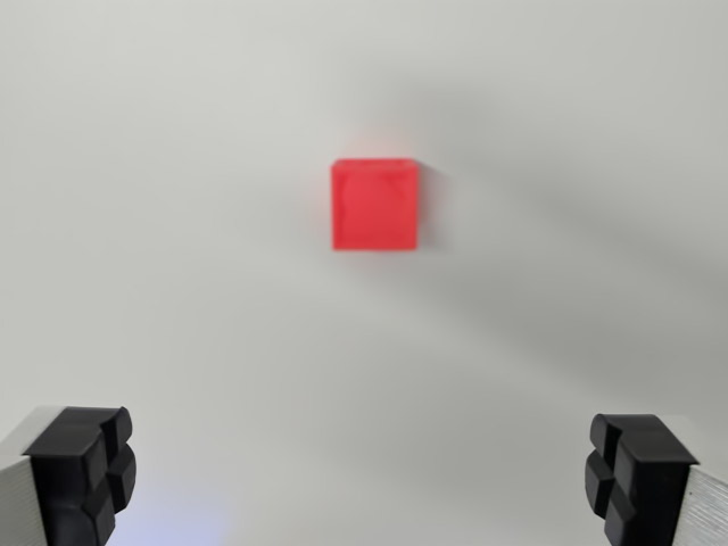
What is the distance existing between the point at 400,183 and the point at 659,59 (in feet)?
0.633

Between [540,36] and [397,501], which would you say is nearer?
[540,36]

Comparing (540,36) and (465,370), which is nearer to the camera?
(540,36)

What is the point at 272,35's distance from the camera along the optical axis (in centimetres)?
38.1

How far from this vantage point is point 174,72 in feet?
1.273

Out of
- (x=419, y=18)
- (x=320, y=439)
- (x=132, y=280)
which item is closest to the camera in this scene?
(x=419, y=18)

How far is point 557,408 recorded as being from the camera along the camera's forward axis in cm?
45.4

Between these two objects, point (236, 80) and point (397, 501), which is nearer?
point (236, 80)

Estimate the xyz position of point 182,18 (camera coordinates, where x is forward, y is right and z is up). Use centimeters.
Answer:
(37.9, -12.4, 16.7)

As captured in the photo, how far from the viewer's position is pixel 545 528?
1.587 ft

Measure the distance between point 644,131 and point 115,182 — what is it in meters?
0.368

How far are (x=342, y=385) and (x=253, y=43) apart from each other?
0.834 ft

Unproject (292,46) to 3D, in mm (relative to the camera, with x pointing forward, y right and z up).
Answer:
(382, -53, 151)

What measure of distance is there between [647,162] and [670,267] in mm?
80

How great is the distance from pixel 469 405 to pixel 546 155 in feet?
0.650

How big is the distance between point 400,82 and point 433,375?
218 mm

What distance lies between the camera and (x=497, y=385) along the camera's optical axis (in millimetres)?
448

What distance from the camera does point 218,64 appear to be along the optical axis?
0.386 meters

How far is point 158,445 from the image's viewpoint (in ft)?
1.529

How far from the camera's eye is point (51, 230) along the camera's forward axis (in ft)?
1.374

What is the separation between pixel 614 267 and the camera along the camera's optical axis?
422 mm

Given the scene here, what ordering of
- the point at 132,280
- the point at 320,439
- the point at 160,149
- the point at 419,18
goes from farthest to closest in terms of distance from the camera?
1. the point at 320,439
2. the point at 132,280
3. the point at 160,149
4. the point at 419,18

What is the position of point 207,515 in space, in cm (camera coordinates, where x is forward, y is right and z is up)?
(48.4, -13.8, -20.1)
